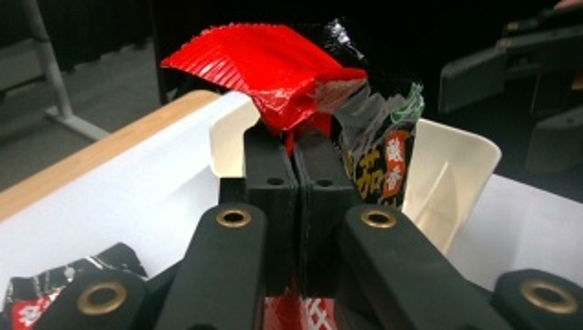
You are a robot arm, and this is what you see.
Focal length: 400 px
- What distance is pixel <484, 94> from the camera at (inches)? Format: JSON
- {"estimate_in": 9.0}
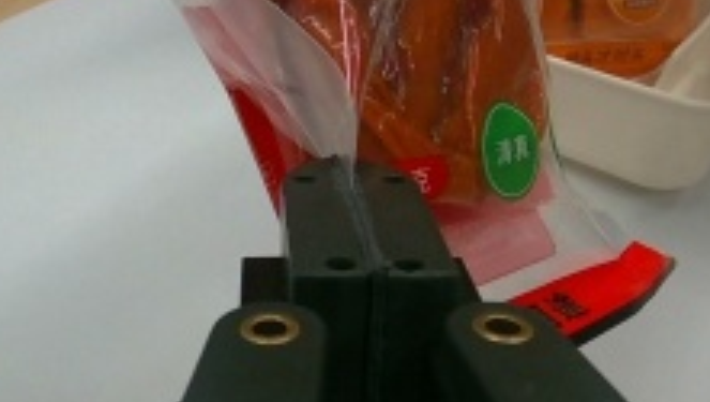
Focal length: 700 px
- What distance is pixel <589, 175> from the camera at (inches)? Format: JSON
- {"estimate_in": 13.0}
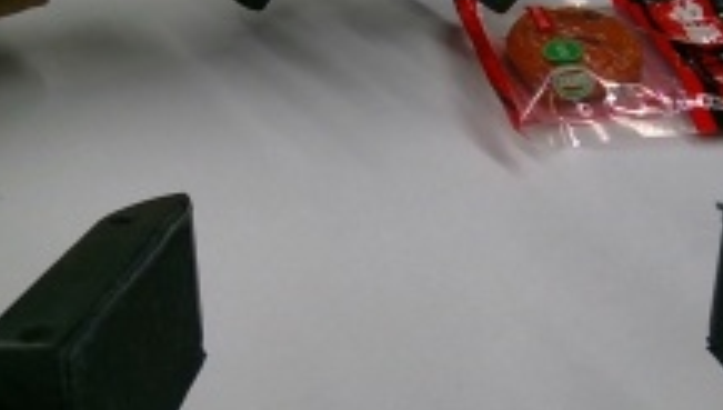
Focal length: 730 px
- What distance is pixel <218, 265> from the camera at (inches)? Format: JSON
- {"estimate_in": 10.3}
